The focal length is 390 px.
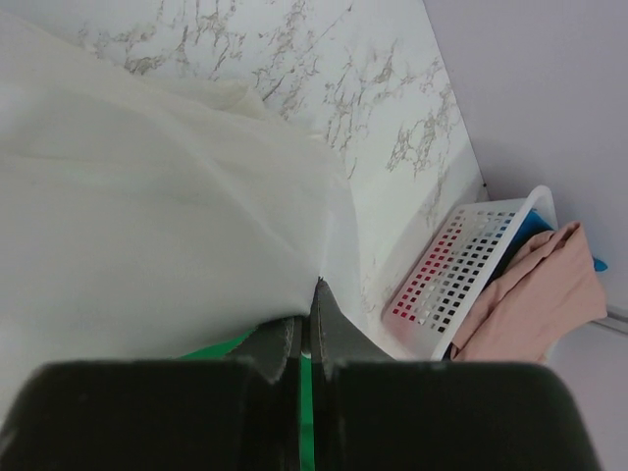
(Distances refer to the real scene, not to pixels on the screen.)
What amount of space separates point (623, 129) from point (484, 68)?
14.4 centimetres

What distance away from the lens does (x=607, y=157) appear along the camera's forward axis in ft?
1.299

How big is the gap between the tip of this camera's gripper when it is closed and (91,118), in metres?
0.151

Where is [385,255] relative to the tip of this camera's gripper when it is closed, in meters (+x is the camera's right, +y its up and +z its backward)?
(0.087, -0.002, -0.297)

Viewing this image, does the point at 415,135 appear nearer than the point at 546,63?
No

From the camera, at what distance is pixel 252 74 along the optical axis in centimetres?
29.2

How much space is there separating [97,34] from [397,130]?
0.285 meters

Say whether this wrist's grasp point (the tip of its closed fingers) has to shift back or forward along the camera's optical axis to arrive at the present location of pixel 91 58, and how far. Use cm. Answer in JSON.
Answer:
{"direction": "forward", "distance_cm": 7.3}

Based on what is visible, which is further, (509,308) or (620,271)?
(620,271)

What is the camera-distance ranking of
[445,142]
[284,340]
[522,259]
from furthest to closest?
[445,142] > [522,259] > [284,340]

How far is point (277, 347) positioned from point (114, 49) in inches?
9.20

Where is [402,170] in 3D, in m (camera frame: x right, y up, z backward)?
(0.101, 0.074, -0.429)

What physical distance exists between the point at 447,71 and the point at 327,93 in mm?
181

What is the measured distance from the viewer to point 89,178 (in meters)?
0.193

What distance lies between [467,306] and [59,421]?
1.279ft

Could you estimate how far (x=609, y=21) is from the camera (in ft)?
0.994

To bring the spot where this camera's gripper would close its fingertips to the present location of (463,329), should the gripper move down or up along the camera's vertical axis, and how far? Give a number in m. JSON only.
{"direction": "down", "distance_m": 0.084}

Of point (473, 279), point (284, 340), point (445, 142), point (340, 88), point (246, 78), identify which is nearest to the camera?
point (284, 340)

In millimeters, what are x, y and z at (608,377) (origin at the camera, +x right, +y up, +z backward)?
(438, -208, -561)

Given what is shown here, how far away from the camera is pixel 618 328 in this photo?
1.908 feet

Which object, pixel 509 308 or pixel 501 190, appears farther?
pixel 501 190

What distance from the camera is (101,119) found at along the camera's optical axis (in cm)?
20.3

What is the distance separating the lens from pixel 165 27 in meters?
0.248

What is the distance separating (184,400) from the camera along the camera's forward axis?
1.25 inches

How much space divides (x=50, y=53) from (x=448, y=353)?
0.443m

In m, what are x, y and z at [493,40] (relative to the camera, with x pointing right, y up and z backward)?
(0.178, 0.193, -0.375)

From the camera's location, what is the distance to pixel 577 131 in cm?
39.5
